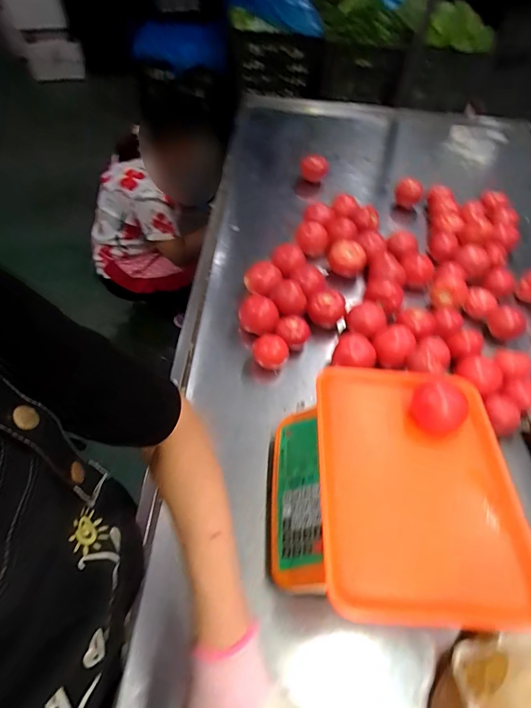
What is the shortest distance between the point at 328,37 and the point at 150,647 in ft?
6.881

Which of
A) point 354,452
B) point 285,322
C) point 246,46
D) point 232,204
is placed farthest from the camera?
point 246,46

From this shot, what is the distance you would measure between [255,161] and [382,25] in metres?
1.170

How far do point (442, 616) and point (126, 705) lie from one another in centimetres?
33.8

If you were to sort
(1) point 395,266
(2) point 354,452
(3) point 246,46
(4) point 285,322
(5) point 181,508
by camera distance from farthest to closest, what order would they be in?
(3) point 246,46, (1) point 395,266, (4) point 285,322, (2) point 354,452, (5) point 181,508

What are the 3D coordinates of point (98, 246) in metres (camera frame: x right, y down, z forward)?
(-0.647, -0.418, 1.521)

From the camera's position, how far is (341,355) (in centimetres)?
69.2

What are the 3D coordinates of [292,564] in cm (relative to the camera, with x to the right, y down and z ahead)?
(3.3, 25.3, 47.1)

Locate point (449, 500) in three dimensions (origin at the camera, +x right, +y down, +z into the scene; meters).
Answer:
(0.224, 0.178, 0.477)

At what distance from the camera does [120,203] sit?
1.361 meters

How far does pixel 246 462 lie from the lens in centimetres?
58.6

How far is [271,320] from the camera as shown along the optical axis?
0.716 m

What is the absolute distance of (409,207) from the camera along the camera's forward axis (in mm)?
1084

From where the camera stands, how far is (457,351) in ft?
2.299

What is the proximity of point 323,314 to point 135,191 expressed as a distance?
3.036ft

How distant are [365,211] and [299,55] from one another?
1.151m

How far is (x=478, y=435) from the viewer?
0.490 m

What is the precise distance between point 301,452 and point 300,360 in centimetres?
21.5

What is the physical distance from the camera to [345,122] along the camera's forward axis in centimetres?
150.8

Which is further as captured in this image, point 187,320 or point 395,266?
point 395,266

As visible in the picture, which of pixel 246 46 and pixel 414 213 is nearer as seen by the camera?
pixel 414 213

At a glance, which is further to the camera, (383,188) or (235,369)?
(383,188)

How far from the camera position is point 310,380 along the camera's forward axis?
2.230 ft
